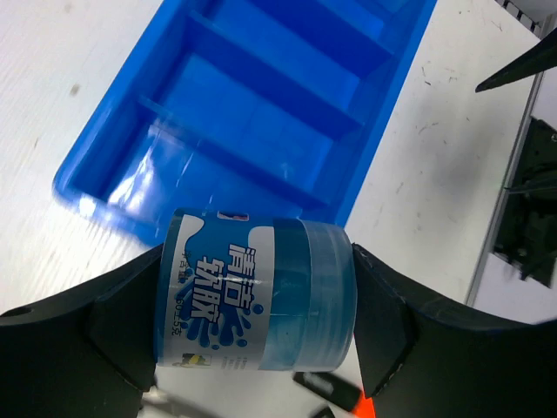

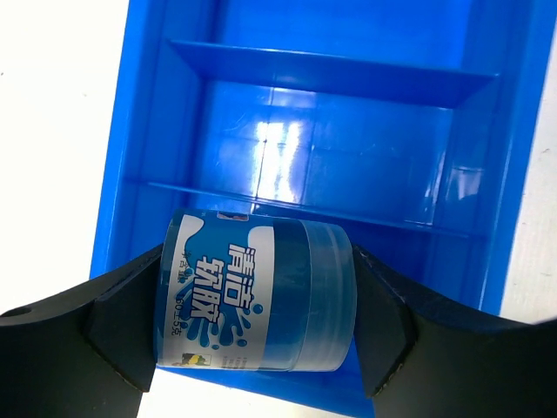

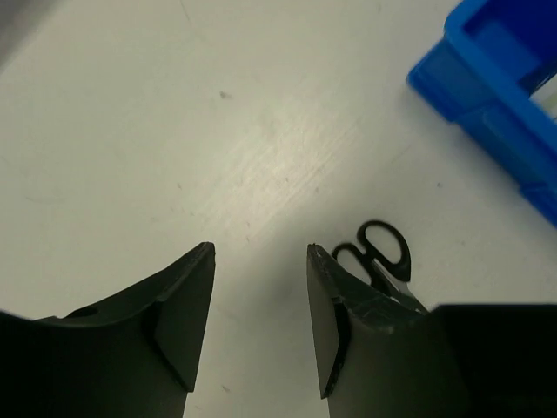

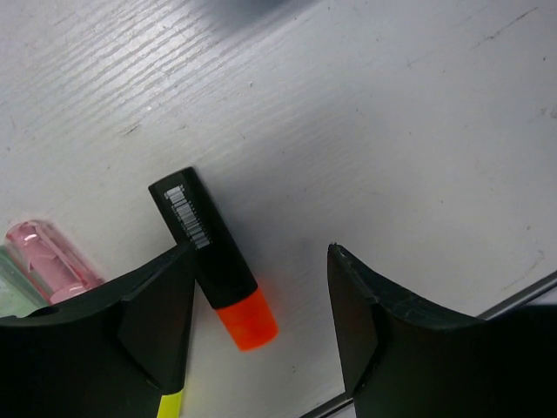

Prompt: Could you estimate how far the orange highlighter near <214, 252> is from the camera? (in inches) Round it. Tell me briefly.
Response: Its depth is about 7 inches.

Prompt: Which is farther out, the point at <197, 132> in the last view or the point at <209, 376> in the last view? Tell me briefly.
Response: I'd go with the point at <209, 376> in the last view.

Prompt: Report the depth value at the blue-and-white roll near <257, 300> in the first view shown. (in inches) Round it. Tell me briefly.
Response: That's 4 inches.

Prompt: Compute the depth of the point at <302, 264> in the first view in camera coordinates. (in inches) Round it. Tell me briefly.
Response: Looks like 5 inches.

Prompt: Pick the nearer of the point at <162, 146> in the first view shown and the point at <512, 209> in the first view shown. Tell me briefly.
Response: It's the point at <162, 146> in the first view shown.

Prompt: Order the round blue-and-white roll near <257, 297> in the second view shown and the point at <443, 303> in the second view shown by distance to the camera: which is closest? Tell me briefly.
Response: Closer: the point at <443, 303> in the second view shown

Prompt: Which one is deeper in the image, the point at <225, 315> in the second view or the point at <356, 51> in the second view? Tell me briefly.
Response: The point at <356, 51> in the second view is deeper.

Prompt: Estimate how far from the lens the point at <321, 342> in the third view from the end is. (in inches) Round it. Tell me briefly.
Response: Approximately 5 inches.

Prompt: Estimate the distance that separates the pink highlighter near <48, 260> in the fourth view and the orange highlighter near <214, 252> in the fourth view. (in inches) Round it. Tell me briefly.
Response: Somewhere around 3 inches.

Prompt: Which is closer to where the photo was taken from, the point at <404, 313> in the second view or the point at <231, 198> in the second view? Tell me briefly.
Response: It looks like the point at <404, 313> in the second view is nearer.

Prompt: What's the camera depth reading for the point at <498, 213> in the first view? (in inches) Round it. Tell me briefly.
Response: About 17 inches.

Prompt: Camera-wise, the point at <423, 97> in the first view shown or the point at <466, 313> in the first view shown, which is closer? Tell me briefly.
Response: The point at <466, 313> in the first view shown is nearer.

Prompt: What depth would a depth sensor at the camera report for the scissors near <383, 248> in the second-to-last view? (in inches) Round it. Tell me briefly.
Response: Depth: 11 inches.

